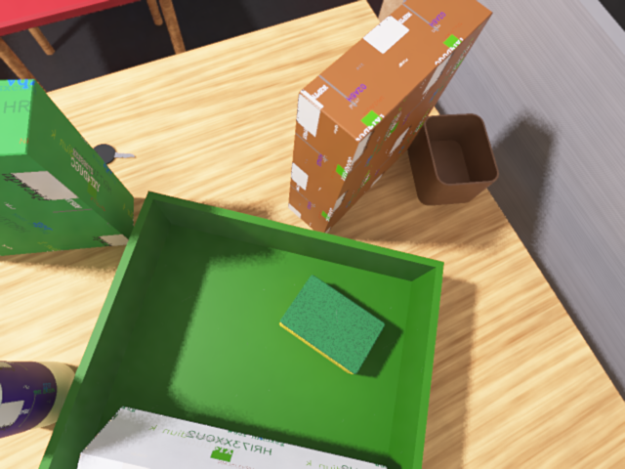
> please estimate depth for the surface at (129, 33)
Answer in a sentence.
Along the camera's viewing axis, the surface at (129, 33) is 139.1 centimeters out.
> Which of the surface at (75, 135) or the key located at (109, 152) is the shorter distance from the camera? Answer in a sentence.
Of the surface at (75, 135) and the key located at (109, 152), the shallower in depth is the surface at (75, 135).
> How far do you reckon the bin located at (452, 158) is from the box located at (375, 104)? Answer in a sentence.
The direct distance between the bin located at (452, 158) and the box located at (375, 104) works out to 27.7 centimeters.
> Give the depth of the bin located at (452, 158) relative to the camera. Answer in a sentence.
The camera sees the bin located at (452, 158) at a depth of 50.9 centimeters.
